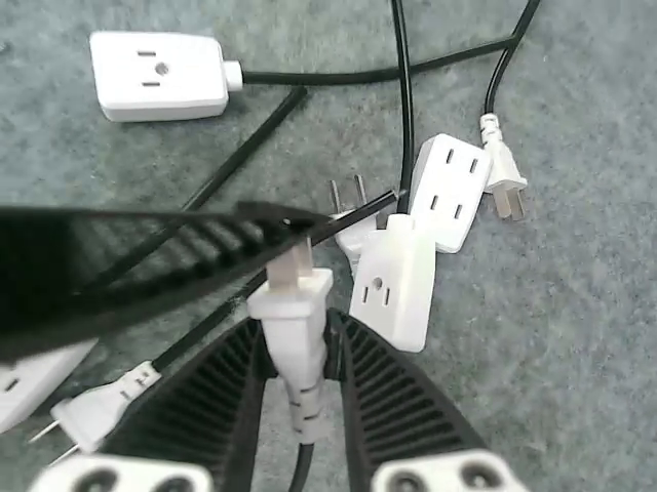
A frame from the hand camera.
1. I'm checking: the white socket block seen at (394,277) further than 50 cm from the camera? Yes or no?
No
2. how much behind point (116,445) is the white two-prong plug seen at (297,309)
2.2 cm
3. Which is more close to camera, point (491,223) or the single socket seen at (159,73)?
The single socket seen at (159,73)
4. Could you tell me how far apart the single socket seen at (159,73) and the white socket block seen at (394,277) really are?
12.5 cm
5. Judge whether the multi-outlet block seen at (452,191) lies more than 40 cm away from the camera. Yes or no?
No
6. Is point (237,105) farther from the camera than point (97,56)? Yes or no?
Yes
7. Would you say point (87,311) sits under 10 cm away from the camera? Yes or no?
Yes
